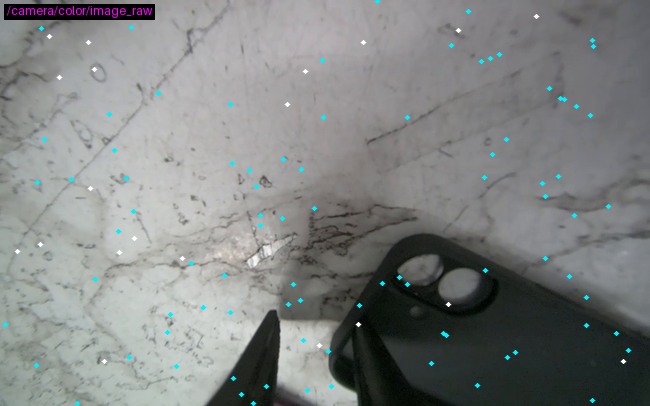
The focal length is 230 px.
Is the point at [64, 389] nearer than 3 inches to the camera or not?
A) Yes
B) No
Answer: B
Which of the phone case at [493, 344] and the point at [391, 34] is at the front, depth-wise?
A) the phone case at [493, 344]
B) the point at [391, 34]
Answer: B
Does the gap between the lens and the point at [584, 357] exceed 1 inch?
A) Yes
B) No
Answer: A
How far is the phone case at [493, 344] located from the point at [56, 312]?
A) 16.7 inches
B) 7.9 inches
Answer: B
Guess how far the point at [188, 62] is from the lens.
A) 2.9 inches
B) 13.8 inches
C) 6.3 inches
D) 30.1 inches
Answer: A
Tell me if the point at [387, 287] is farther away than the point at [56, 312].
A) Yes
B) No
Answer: B
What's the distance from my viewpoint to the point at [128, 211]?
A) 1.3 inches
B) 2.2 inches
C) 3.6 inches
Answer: C
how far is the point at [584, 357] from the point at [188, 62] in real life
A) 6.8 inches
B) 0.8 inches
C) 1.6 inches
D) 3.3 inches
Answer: A
